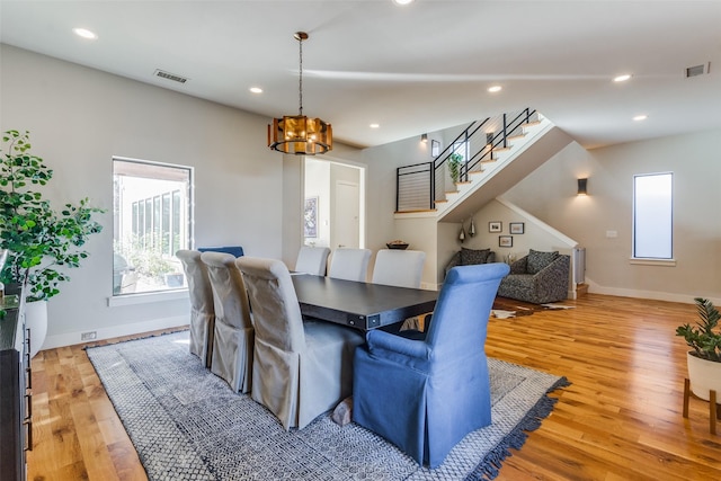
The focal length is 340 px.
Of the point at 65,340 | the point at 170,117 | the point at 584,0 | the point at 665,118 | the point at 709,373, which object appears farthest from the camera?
the point at 665,118

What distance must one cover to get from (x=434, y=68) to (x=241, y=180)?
2885 mm

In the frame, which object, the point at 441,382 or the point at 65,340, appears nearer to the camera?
the point at 441,382

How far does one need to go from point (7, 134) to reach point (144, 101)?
1.27m

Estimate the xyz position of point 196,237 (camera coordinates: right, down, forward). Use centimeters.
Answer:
(-208, -4, 434)

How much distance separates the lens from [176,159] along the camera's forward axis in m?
4.18

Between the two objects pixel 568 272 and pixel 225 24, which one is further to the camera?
pixel 568 272

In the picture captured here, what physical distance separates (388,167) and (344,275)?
441 centimetres

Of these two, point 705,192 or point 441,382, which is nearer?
point 441,382

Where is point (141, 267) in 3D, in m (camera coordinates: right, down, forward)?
(-2.61, 0.32, 4.07)

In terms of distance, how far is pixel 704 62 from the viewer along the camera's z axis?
10.8ft

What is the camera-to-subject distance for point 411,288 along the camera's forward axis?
278 centimetres

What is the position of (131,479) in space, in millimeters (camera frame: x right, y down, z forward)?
(-1093, 1139, 1631)

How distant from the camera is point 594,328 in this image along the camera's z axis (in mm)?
4211

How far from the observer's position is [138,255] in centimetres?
405

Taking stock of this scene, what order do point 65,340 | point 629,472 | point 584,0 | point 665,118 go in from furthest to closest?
1. point 665,118
2. point 65,340
3. point 584,0
4. point 629,472

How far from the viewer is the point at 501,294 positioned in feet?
20.5

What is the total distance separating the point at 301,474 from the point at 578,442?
1518 millimetres

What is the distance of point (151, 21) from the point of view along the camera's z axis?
2729 mm

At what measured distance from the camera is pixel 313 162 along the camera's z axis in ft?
24.1

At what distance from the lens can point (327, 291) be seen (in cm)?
265

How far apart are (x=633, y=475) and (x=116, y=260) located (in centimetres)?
469

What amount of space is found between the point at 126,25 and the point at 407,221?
5634 mm
